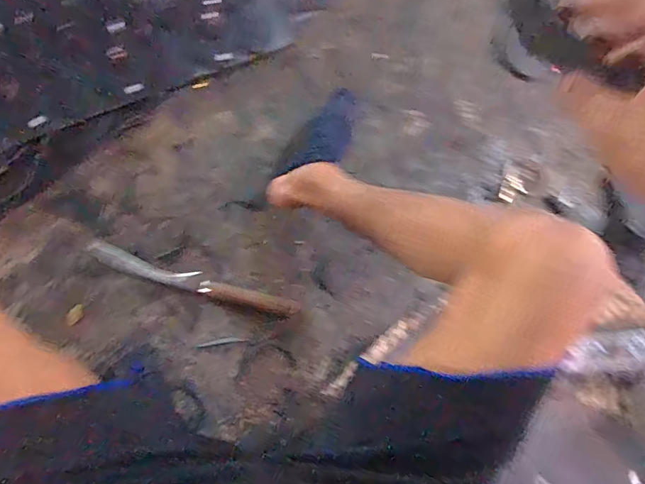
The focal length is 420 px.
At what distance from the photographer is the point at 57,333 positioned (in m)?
0.69

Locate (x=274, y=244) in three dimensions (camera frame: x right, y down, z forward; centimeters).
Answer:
(-8.9, 0.6, 75.5)

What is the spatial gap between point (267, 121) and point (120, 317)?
19.11 inches

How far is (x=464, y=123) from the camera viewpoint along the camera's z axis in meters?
0.88

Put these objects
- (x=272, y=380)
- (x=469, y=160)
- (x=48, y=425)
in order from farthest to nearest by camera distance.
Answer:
(x=469, y=160) → (x=272, y=380) → (x=48, y=425)

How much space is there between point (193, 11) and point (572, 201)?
30.93 inches

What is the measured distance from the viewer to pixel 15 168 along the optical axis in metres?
0.67

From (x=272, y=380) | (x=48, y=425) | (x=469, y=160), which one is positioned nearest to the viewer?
(x=48, y=425)

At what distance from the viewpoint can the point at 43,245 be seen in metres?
0.71

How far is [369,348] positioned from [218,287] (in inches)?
11.18

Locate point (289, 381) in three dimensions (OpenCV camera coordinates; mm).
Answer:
(-59, 243, 717)

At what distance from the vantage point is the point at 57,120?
0.71 meters

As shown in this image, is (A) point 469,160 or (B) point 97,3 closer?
(B) point 97,3

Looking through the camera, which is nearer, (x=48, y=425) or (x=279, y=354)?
(x=48, y=425)

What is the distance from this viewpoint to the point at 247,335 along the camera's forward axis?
0.73 m

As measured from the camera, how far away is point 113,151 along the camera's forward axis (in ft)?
2.56

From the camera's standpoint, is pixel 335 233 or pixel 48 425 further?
pixel 335 233

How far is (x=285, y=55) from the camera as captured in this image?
0.90 meters

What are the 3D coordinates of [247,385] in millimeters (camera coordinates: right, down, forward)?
(-130, 249, 709)

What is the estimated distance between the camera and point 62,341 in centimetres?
69.0

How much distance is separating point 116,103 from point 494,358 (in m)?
0.75

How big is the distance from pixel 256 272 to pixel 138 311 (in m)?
0.22

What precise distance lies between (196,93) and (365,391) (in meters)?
0.65
